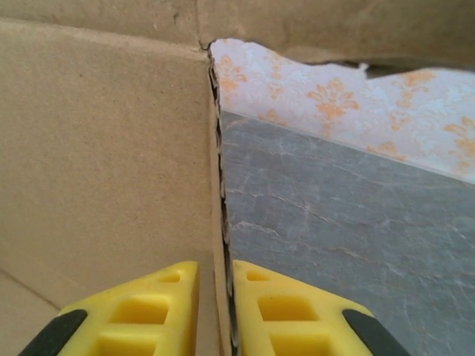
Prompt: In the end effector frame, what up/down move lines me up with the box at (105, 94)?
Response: 4.9 cm up.

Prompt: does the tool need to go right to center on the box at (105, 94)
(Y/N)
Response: N.

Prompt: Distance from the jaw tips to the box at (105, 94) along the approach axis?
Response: 1.7 cm.

